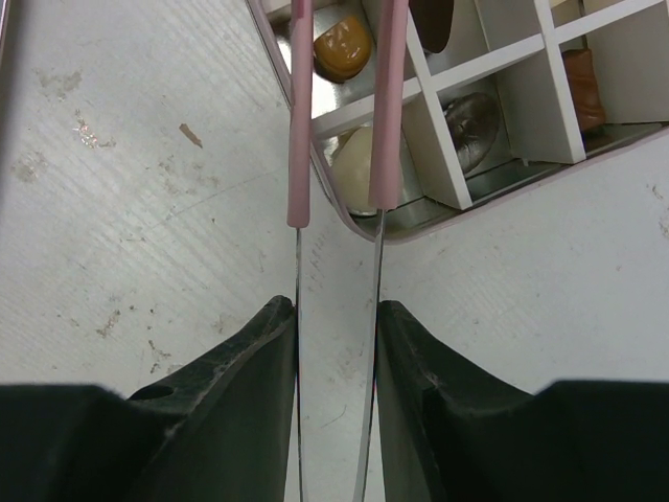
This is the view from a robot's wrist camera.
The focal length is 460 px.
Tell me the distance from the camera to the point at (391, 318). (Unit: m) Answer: 0.115 metres.
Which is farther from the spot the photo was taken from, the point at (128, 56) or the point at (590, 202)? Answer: The point at (590, 202).
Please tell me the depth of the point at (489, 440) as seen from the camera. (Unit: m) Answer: 0.042 metres.
